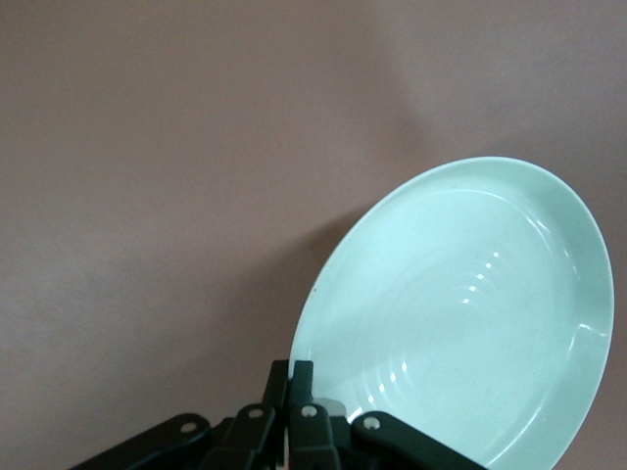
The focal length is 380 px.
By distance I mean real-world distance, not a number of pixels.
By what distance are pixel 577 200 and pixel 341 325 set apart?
4.65 inches

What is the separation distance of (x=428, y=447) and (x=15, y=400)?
0.287 metres

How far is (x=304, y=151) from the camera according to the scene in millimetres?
247

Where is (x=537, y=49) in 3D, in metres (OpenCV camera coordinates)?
(0.144, -0.124, 0.246)

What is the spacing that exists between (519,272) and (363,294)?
0.081 meters

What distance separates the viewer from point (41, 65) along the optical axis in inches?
9.25

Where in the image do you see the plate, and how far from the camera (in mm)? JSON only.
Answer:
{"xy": [460, 314], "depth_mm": 176}

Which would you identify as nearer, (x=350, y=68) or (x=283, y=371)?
(x=283, y=371)

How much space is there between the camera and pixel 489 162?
0.516 feet

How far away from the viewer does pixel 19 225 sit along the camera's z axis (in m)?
0.244

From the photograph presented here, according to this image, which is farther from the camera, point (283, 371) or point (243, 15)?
point (243, 15)

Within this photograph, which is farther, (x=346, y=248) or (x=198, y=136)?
(x=198, y=136)

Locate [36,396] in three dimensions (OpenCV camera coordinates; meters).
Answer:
(-0.190, 0.107, 0.256)

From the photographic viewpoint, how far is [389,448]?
0.322 ft

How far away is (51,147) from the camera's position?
240mm

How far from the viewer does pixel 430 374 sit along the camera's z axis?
0.582 feet

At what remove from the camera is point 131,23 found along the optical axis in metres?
0.235
